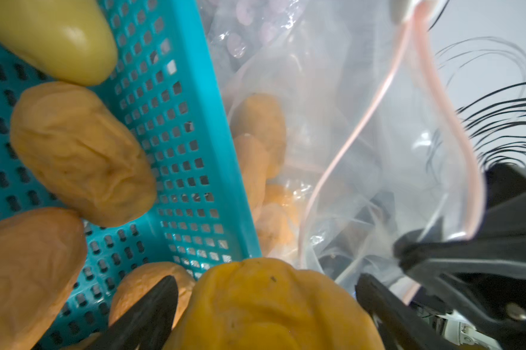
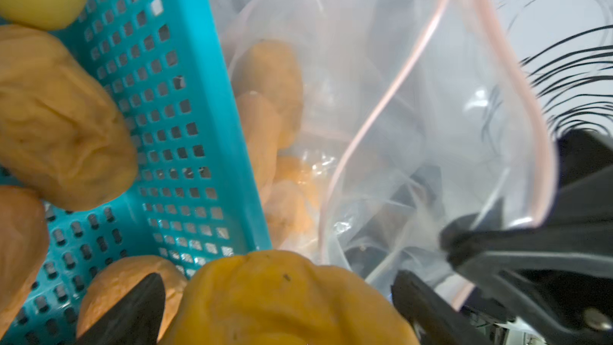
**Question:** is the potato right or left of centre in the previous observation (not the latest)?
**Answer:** Left

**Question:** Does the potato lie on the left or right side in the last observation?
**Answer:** Left

